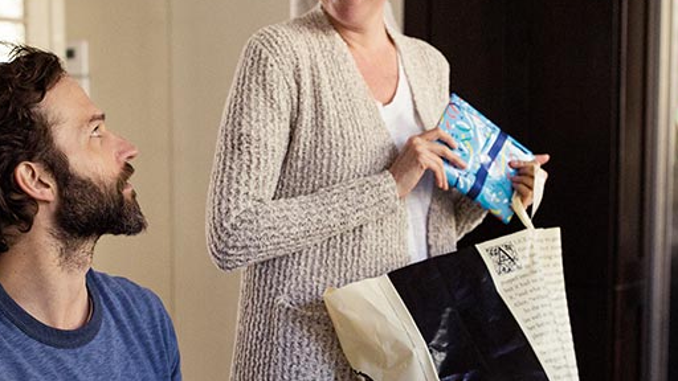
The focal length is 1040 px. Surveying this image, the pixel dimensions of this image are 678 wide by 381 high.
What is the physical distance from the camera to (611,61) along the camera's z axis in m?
2.63

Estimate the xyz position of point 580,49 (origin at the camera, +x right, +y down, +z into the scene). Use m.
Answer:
(0.62, -0.36, 2.67)

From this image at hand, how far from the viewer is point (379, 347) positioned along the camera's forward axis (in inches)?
61.5

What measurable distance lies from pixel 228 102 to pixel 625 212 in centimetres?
136

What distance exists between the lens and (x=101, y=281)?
1.42 metres

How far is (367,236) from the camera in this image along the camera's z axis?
1.71 m

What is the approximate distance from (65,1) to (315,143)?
6.60 ft

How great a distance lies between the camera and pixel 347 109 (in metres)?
1.71

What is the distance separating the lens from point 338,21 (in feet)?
5.83

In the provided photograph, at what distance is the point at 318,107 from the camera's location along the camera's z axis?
5.52 ft

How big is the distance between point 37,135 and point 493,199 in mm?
810

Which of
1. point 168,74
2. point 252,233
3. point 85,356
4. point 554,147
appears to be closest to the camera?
point 85,356

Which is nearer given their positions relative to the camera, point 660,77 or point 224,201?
point 224,201

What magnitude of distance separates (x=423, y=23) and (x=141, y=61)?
38.8 inches

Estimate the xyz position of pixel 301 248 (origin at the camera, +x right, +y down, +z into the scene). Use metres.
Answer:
(-0.06, 0.09, 1.66)

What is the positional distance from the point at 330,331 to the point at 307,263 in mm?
115

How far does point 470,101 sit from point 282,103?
124 cm

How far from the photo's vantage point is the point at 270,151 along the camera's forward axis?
164 cm

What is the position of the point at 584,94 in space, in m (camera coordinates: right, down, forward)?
(0.63, -0.25, 2.66)

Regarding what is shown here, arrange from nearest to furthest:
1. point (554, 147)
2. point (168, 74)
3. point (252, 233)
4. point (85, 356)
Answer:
point (85, 356) < point (252, 233) < point (554, 147) < point (168, 74)

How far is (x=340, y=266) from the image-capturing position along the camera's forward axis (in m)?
1.70

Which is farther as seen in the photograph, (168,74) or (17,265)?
(168,74)

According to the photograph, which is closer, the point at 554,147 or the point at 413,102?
the point at 413,102
